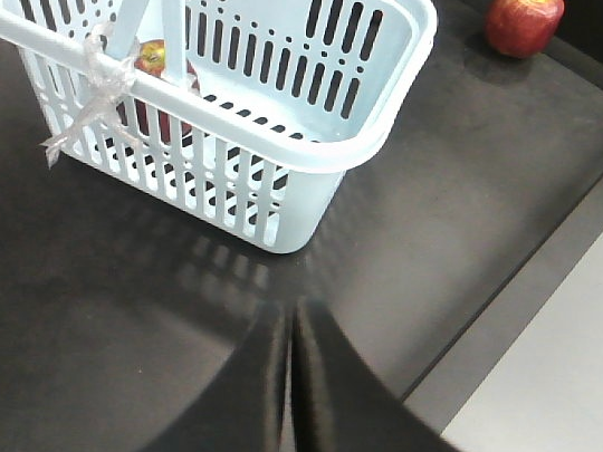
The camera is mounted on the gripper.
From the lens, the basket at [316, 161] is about 29.3 cm away.
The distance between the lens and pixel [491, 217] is 48.0 cm.
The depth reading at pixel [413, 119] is 53.8 cm.
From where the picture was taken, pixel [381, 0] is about 39.4 cm away.
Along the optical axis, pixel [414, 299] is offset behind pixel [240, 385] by 33.8 cm.
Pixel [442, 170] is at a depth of 50.4 cm.
